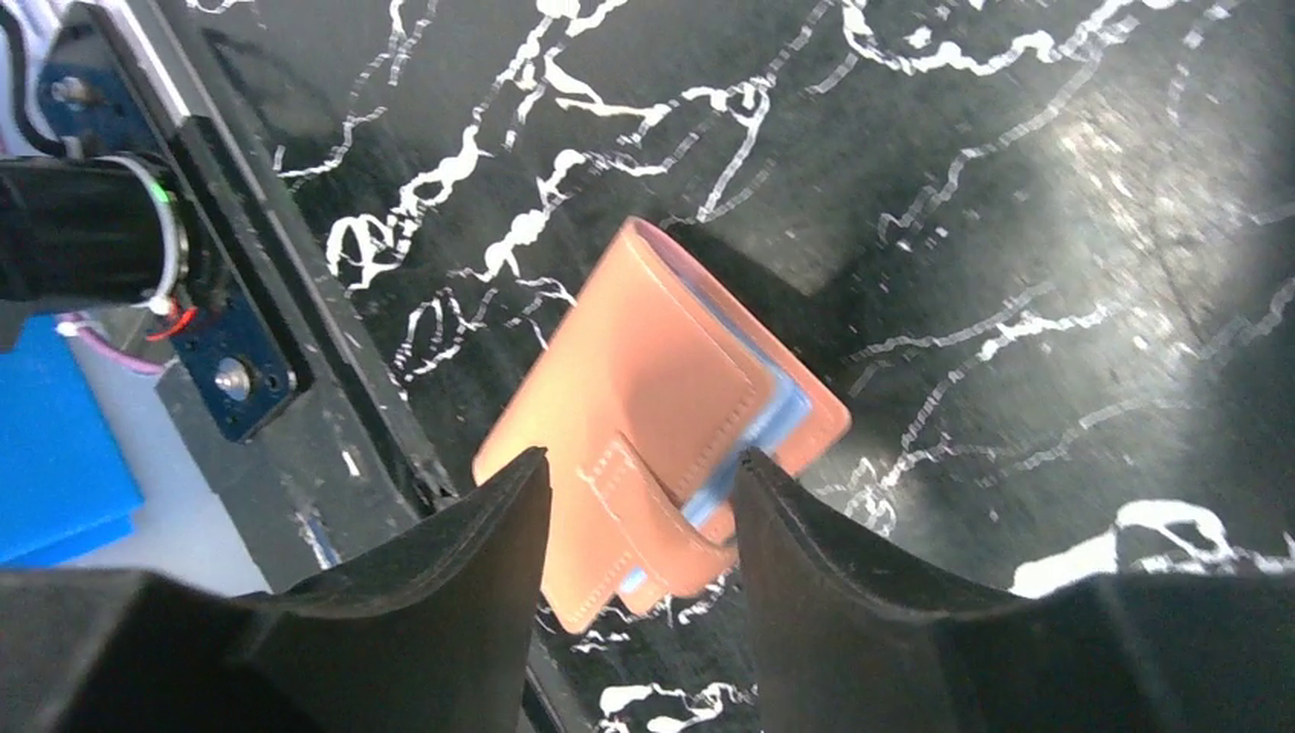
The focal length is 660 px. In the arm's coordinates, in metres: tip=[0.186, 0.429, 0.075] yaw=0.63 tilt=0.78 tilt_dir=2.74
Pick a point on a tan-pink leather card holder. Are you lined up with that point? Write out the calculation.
Tan-pink leather card holder: pixel (645, 390)
Spot straight below the gripper: (675, 434)
Error right in the image: about -0.010 m
Error up in the image: about 0.010 m
Image right, in the arm's axes = (cos(yaw), sin(yaw)) = (cos(0.63), sin(0.63)) = (0.808, 0.589)
Image up, in the arm's axes = (-sin(yaw), cos(yaw)) = (-0.589, 0.808)
Move = error right * image right + error up * image up = -0.010 * (0.808, 0.589) + 0.010 * (-0.589, 0.808) = (-0.014, 0.002) m
Target = tip + move = (0.186, 0.429) + (-0.014, 0.002) = (0.172, 0.431) m
Length of the move = sqrt((-0.014)^2 + 0.002^2) = 0.014 m
Lined up (within 0.02 m)? 0.014 < 0.02, so yes
